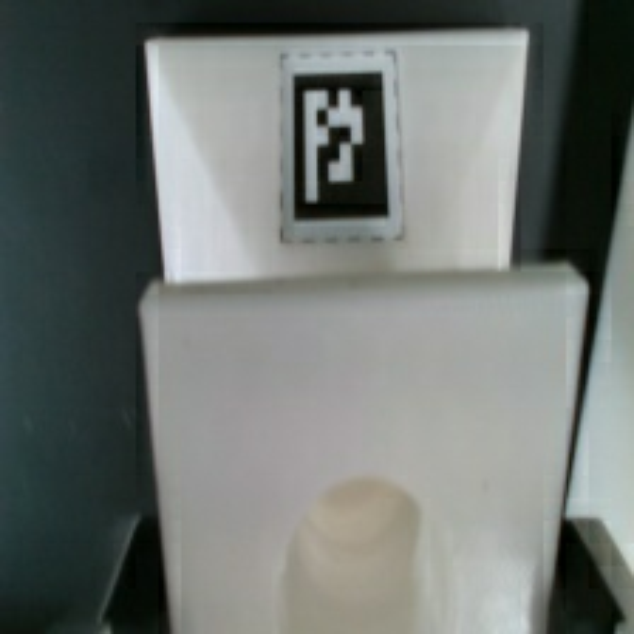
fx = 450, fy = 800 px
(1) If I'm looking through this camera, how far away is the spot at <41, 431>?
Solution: approximately 12.7 centimeters
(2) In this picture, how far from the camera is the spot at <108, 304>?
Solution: approximately 12.0 centimeters
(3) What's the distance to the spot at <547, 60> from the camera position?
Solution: approximately 11.2 centimeters
